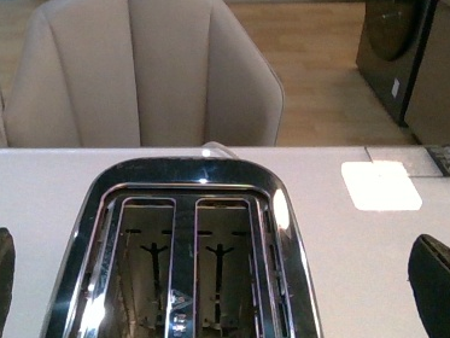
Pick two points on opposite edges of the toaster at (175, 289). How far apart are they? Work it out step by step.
Physical span ≈ 14.8 cm
Opposite edges: (54, 289), (313, 289)
Span in pixels = 313 - 54 = 259 px
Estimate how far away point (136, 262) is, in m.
0.368
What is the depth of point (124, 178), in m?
0.358
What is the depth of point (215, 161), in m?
0.370
